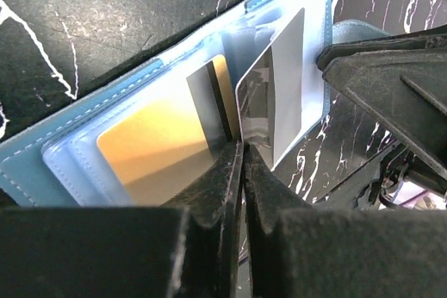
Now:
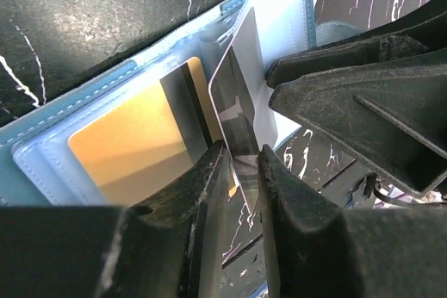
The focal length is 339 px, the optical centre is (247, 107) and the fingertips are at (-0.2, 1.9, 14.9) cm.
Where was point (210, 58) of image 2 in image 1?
[236, 55]
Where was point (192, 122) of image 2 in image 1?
[215, 122]
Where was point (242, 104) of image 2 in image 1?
[269, 102]
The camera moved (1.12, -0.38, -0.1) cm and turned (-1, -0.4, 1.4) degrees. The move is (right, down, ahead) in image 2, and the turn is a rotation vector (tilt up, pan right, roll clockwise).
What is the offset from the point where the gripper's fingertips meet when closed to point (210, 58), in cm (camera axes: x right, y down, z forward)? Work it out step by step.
Match in image 1: (236, 55)
Lens distortion: small
Corrected for the turn = (236, 55) rotated by (1, 0.4, -1.4) degrees = (237, 49)
Disparity in x = 237 - 210 = 27 px
Pixels from centre = 237 - 247 = -10 px
Depth = (focal length × move right - pixels from centre × move ahead) / disparity = (339 × 1.12 - (-10) × (-0.1)) / 27 = (379.68 - 1) / 27 = 378.68 / 27 = 14.0 cm
Right of the camera = (x - centre x) × depth / focal length = (210 - 247) × 14.0 / 339 = -1.5 cm
Down from the camera = (y - centre y) × depth / focal length = (58 - 107) × 14.0 / 339 = -2.0 cm
Offset = (right, down, depth) - fingertips = (-1.5, -2.0, 14.0) - (-0.2, 1.9, 14.9) = (-1.3, -3.9, -0.9) cm
Between the fingers? no
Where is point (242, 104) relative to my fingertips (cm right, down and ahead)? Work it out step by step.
Match in image 1: (269, 102)
Lens distortion: small
Corrected for the turn = (269, 102) rotated by (1, 0.4, -1.4) degrees = (271, 96)
Disparity in x = 271 - 242 = 29 px
Pixels from centre = 271 - 247 = 24 px
Depth = (focal length × move right - pixels from centre × move ahead) / disparity = (339 × 1.12 - 24 × (-0.1)) / 29 = (379.68 - (-2.4)) / 29 = 382.08 / 29 = 13.2 cm
Right of the camera = (x - centre x) × depth / focal length = (242 - 247) × 13.2 / 339 = -0.2 cm
Down from the camera = (y - centre y) × depth / focal length = (104 - 107) × 13.2 / 339 = -0.1 cm
Offset = (right, down, depth) - fingertips = (-0.2, -0.1, 13.2) - (-0.2, 1.9, 14.9) = (0.0, -2.0, -1.7) cm
Between the fingers? no
